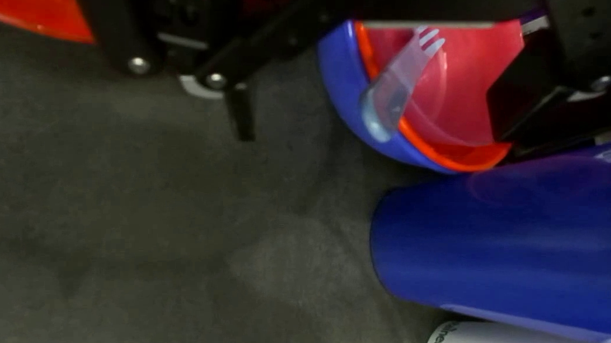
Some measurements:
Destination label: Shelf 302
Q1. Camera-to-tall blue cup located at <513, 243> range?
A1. 18.8 cm

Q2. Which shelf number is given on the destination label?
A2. Shelf 302

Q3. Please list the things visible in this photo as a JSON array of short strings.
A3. ["blue cup", "stacked blue, orange and pink bowls or cups", "translucent plastic fork", "white object with dark lettering", "red object at the upper left edge", "black gripper parts", "dark grey surface"]

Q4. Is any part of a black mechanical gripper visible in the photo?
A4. Yes, it is.

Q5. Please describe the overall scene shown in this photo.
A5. Black gripper parts extend in from the top of the view above a dark grey surface. On the right are nested blue, orange and pink containers with a translucent fork, and a blue cup lies below them. Part of a white object with lettering shows at the bottom right, and something red is at the upper left edge.

